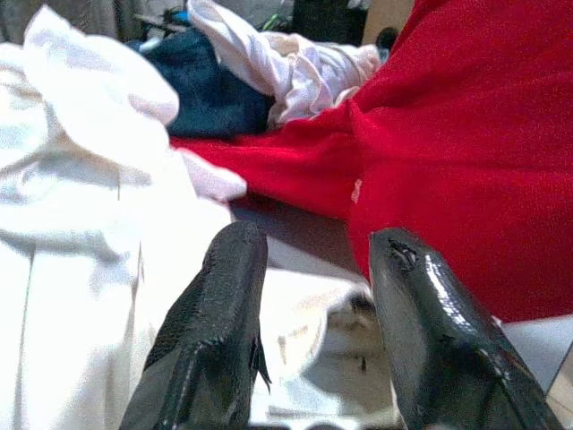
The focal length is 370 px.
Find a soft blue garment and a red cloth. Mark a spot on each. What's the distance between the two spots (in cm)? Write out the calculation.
Soft blue garment: at (219, 107), depth ≈ 39.0 cm
Red cloth: at (454, 139), depth ≈ 23.7 cm
Gap across the image ≈ 19.3 cm
Depth gap = 39.0 − 23.7 = 15.3 cm
Distance = √(gap across the image² + depth gap²) = √(19.3² + 15.3²) = 24.6 cm
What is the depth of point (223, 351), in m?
0.059
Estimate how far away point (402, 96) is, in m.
0.305
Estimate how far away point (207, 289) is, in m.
0.067
